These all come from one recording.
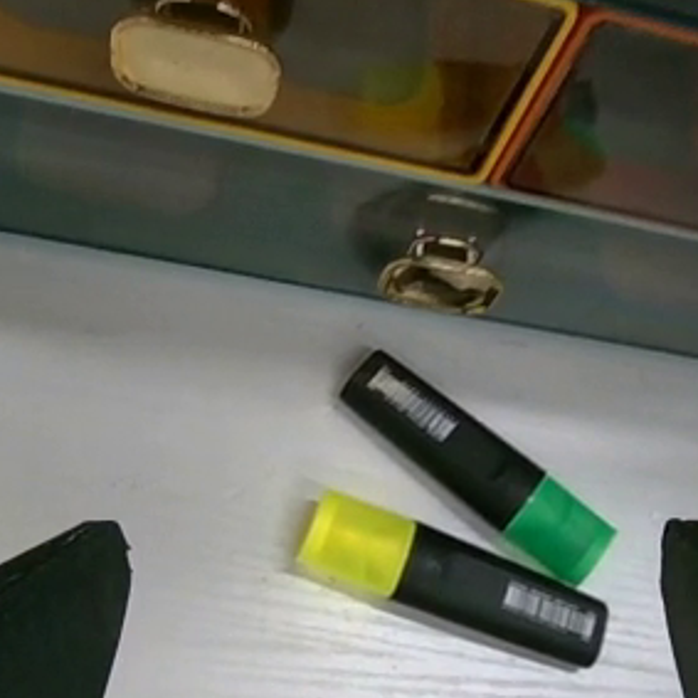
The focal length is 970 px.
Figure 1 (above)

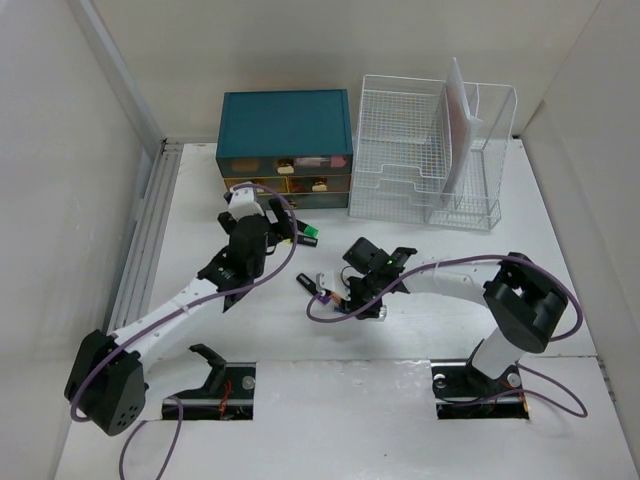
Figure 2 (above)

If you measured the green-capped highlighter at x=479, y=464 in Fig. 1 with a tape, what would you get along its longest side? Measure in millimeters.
106 millimetres
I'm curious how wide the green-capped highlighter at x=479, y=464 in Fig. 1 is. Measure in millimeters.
26 millimetres
